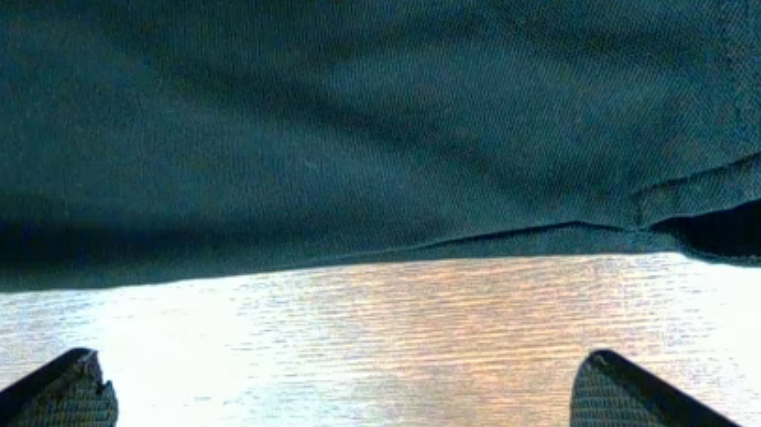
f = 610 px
The distance from the camera to the hem at 364,246 is eighteen centimetres.
